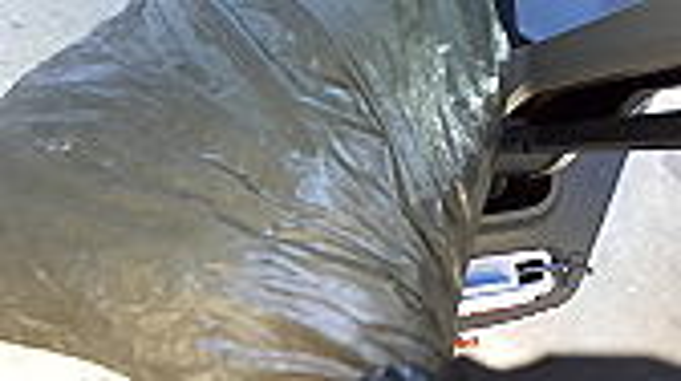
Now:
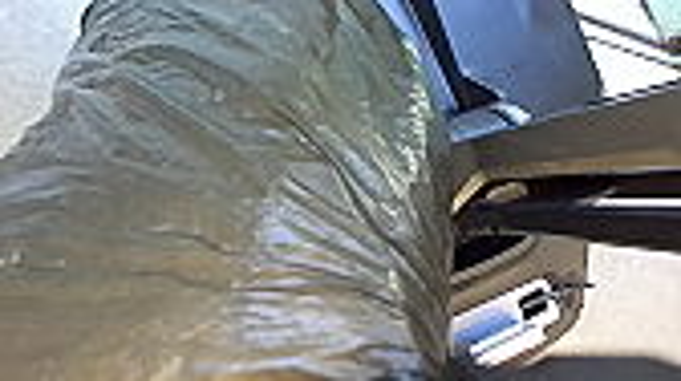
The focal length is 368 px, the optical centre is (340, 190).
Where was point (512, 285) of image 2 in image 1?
[515, 248]
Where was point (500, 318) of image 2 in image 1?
[496, 273]
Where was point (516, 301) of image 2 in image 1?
[514, 265]
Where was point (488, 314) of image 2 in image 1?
[486, 268]
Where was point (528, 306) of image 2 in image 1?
[525, 272]
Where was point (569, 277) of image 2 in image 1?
[572, 256]
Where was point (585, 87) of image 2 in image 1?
hidden
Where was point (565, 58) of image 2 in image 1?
hidden
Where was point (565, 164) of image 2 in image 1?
[625, 61]
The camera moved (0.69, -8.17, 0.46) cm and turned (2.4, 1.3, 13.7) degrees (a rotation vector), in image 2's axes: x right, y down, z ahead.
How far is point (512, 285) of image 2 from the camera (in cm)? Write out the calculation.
Same point in image 1: (515, 248)
Lens distortion: small
Corrected for the turn = (515, 248) rotated by (-2.4, -1.3, -13.7) degrees = (516, 221)
Shift in y = 221 - 285 = -64 px
Pixels from centre = 221 - 190 = 31 px
Depth = (focal length × move down - pixels from centre × move ahead) / shift = (368 × (-8.17) - 31 × 0.46) / (-64) = (-3006.56 - 14.26) / (-64) = -3020.82 / (-64) = 47.2 cm
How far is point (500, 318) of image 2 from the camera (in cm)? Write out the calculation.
Same point in image 1: (496, 273)
Lens distortion: small
Corrected for the turn = (496, 273) rotated by (-2.4, -1.3, -13.7) degrees = (504, 250)
Shift in y = 250 - 318 = -68 px
Pixels from centre = 250 - 190 = 60 px
Depth = (focal length × move down - pixels from centre × move ahead) / shift = (368 × (-8.17) - 60 × 0.46) / (-68) = (-3006.56 - 27.6) / (-68) = -3034.16 / (-68) = 44.6 cm
